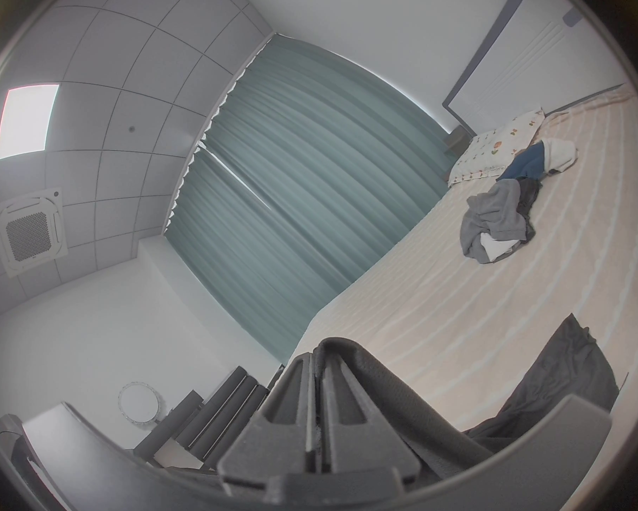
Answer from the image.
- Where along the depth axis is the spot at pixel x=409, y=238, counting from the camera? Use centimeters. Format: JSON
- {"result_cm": 115.4}
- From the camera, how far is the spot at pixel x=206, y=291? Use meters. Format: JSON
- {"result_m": 2.425}
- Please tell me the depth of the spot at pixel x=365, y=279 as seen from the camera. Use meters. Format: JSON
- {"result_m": 1.268}
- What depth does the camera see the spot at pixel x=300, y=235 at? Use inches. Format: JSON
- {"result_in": 72.2}
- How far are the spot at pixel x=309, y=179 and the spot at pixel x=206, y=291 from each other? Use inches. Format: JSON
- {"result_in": 84.9}
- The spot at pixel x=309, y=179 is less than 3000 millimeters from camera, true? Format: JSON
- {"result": true}
